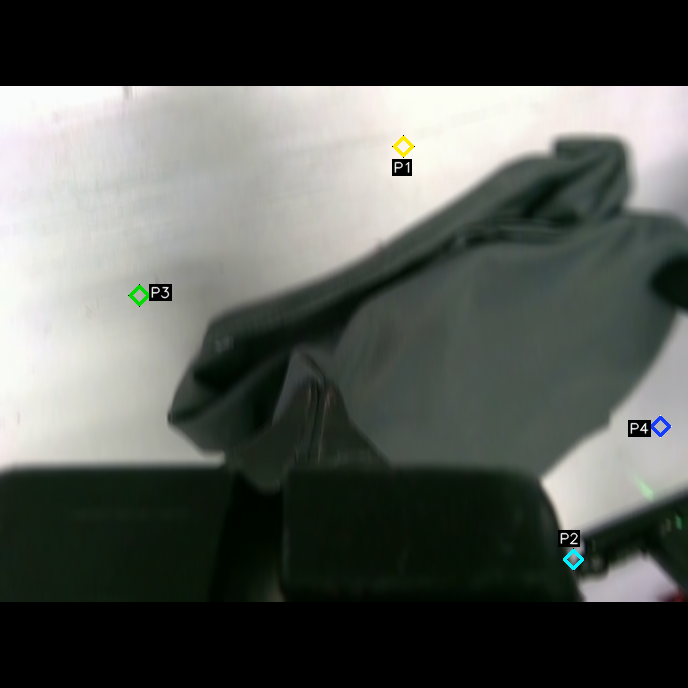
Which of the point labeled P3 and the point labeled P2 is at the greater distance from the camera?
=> point labeled P2
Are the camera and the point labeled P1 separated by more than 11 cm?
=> Yes
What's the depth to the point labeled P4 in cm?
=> 34
